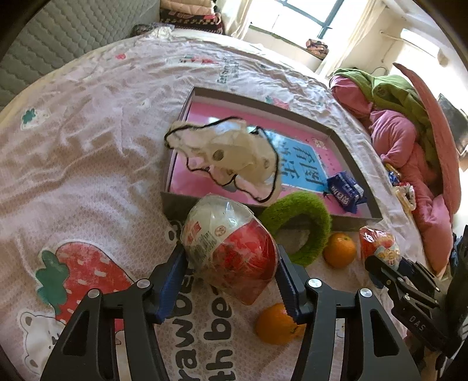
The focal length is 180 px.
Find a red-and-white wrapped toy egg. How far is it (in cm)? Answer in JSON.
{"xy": [231, 249], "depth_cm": 9.1}
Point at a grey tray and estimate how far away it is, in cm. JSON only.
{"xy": [353, 168], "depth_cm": 27.7}
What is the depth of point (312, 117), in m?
0.417
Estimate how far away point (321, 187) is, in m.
0.241
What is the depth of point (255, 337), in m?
0.117
